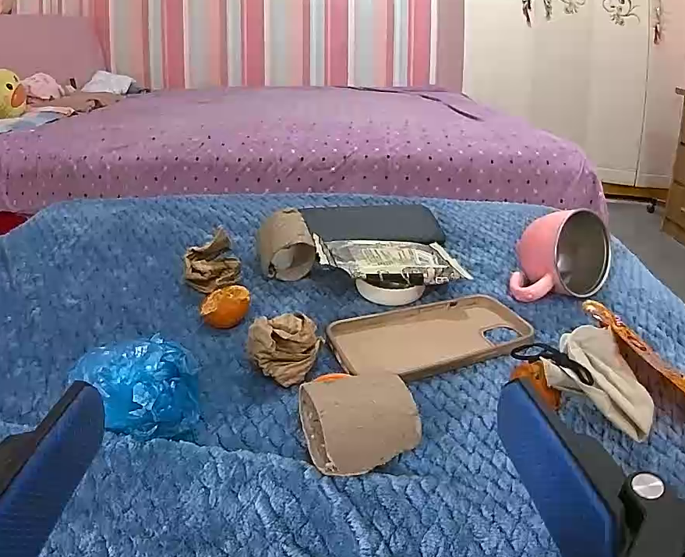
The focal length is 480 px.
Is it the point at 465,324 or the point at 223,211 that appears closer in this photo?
the point at 465,324

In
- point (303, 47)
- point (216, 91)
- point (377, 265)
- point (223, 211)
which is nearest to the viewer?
point (377, 265)

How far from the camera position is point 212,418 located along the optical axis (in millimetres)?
272

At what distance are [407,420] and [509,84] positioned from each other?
8.234 feet

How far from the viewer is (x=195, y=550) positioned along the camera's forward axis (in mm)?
189

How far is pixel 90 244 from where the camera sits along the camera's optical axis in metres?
0.46

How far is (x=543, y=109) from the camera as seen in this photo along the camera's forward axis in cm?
238.8

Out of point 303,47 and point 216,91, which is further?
point 303,47

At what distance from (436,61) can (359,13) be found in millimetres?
574

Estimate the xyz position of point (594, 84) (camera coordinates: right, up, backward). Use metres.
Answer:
(1.469, 1.068, -2.322)

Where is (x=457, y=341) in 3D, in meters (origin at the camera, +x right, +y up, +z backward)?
(0.086, -0.047, -0.351)

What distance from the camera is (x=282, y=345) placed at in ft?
0.99

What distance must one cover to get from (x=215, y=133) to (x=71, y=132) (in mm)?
566

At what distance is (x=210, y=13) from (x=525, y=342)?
302.9 centimetres

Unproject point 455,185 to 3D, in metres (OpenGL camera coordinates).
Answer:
(0.273, 0.220, -1.121)

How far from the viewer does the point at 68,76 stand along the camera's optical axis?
223.9 cm

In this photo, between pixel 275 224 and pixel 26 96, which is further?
pixel 26 96

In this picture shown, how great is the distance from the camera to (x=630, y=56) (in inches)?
88.19

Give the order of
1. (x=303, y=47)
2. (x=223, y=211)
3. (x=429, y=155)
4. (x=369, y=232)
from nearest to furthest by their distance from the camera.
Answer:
(x=369, y=232), (x=223, y=211), (x=429, y=155), (x=303, y=47)

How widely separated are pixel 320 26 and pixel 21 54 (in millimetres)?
1786

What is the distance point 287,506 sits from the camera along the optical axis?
212 mm

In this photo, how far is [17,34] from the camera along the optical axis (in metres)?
1.76

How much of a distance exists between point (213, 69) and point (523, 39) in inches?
74.87
